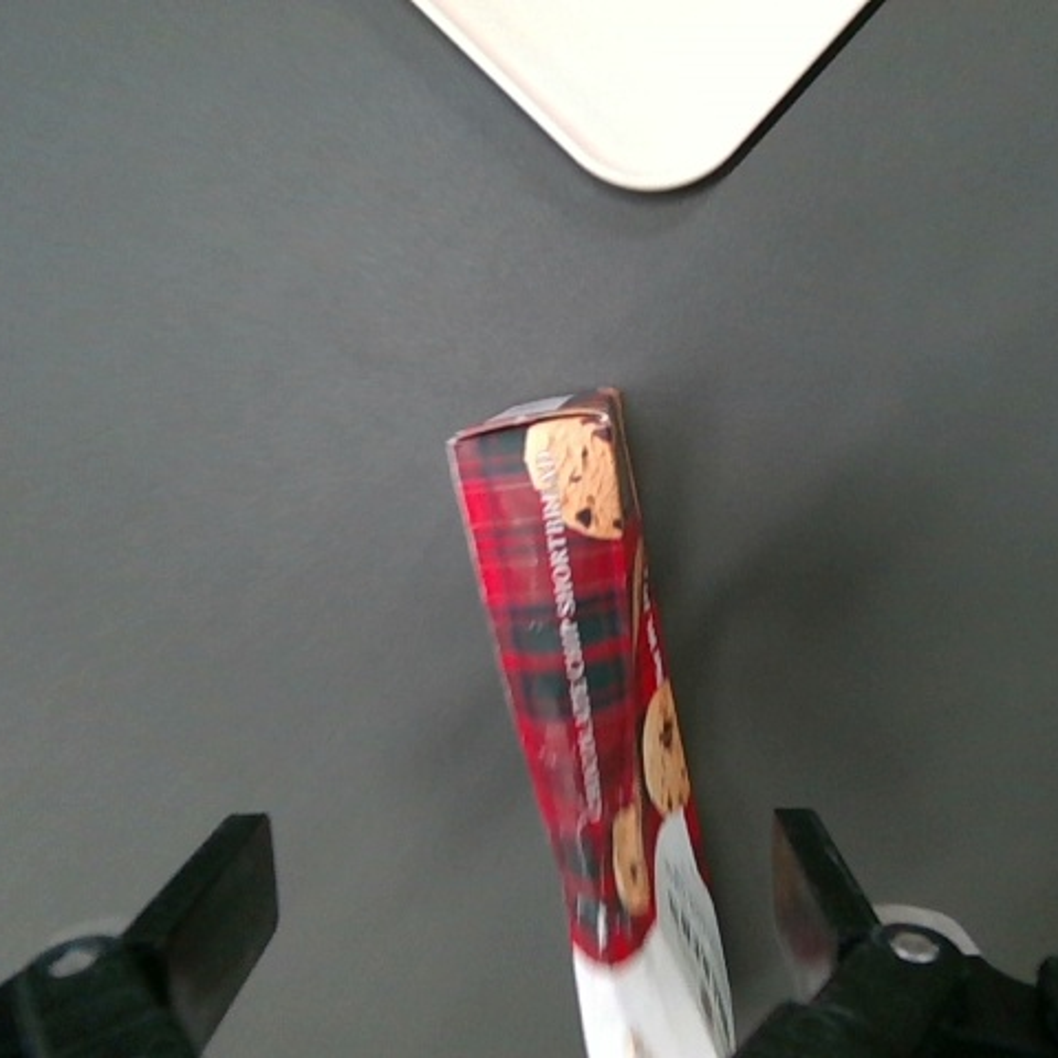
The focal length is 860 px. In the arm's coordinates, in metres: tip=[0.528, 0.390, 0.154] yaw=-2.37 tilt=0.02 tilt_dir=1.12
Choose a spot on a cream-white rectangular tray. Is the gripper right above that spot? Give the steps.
Cream-white rectangular tray: pixel (653, 78)
Going straight down, the gripper lands at: (536, 700)
Gap right in the picture: about 0.036 m
Gap up in the picture: about 0.179 m
Picture right, in the arm's axes = (cos(yaw), sin(yaw)) = (cos(-2.37), sin(-2.37)) = (-0.717, -0.697)
Picture up, in the arm's axes = (-sin(yaw), cos(yaw)) = (0.697, -0.717)
Move = gap right * picture right + gap up * picture up = 0.036 * (-0.717, -0.697) + 0.179 * (0.697, -0.717) = (0.099, -0.153) m
Target = tip + move = (0.528, 0.390) + (0.099, -0.153) = (0.627, 0.237) m
Length of the move = sqrt(0.099^2 + (-0.153)^2) = 0.182 m
Lined up (within 0.02 m)? 0.182 >= 0.02, so no
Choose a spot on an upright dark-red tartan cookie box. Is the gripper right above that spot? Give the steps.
Upright dark-red tartan cookie box: pixel (574, 704)
Going straight down, the gripper lands at: (536, 700)
Gap right in the picture: about 0.010 m
Gap up in the picture: about 0.000 m
Picture right, in the arm's axes = (cos(yaw), sin(yaw)) = (cos(-2.37), sin(-2.37)) = (-0.717, -0.697)
Picture up, in the arm's axes = (-sin(yaw), cos(yaw)) = (0.697, -0.717)
Move = gap right * picture right + gap up * picture up = 0.010 * (-0.717, -0.697) + 0.000 * (0.697, -0.717) = (-0.007, -0.007) m
Target = tip + move = (0.528, 0.390) + (-0.007, -0.007) = (0.521, 0.383) m
Length of the move = sqrt((-0.007)^2 + (-0.007)^2) = 0.010 m
Lined up (within 0.02 m)? 0.010 < 0.02, so yes
